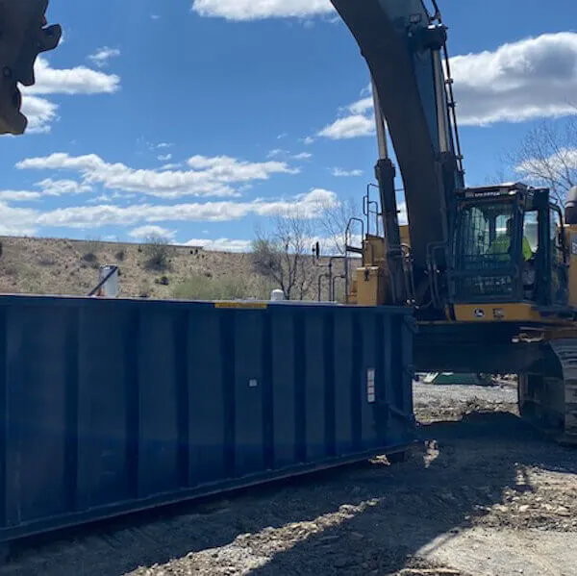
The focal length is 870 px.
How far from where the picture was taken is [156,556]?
6.59 metres

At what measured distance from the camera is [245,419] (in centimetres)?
830

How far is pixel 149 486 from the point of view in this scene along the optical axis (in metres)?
7.32

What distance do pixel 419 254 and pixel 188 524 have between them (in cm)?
660

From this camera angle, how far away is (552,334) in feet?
42.0

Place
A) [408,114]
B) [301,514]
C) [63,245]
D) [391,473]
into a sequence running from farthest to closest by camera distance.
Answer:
[63,245] > [408,114] > [391,473] > [301,514]

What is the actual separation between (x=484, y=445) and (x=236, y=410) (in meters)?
5.04

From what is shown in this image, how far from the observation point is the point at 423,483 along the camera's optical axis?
933cm

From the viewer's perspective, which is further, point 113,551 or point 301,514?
point 301,514

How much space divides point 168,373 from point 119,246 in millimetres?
62531

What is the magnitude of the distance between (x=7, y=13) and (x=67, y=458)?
3424mm

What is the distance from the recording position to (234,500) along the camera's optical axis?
845cm

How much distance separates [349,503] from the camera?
841 cm

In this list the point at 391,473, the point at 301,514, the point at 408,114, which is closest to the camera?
the point at 301,514

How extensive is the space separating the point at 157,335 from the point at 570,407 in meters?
6.87

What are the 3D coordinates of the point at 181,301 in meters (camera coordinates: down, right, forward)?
(0.12, -0.94, 7.56)

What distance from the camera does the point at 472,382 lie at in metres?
20.9

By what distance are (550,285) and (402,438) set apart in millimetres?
3634

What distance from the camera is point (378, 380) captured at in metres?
10.0

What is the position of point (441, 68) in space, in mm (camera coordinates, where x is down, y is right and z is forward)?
(-3129, 2189, 12359)

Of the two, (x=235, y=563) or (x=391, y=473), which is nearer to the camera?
(x=235, y=563)

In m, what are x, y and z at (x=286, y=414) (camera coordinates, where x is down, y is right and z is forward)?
(1.29, -0.02, 8.77)

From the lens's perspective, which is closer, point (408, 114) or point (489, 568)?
point (489, 568)
